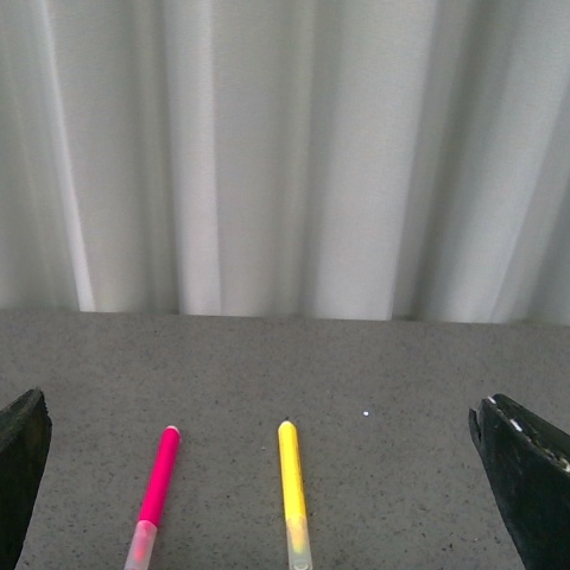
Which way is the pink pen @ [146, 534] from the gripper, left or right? Hmm, left.
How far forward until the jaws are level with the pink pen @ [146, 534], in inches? Looks like 5.8in.
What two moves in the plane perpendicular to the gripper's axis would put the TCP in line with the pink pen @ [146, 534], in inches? You'd move 2.2in left and 10.3in down.
